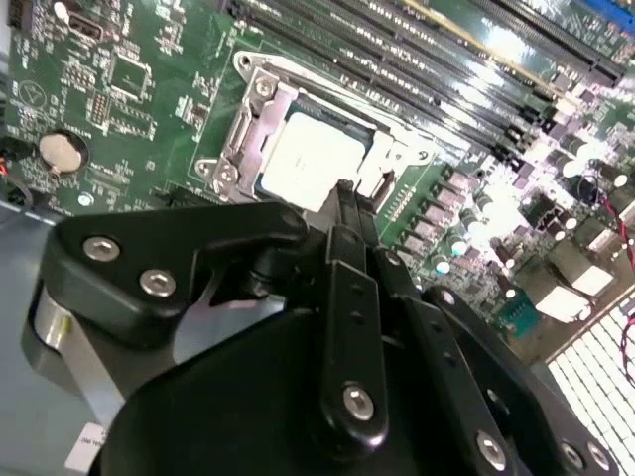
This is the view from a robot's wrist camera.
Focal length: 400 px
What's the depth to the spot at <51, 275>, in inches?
2.7
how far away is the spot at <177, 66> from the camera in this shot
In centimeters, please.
17.5
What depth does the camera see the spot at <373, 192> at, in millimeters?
199
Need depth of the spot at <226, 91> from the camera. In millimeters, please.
180
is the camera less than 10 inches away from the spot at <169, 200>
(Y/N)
Y
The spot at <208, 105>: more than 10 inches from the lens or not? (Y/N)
N
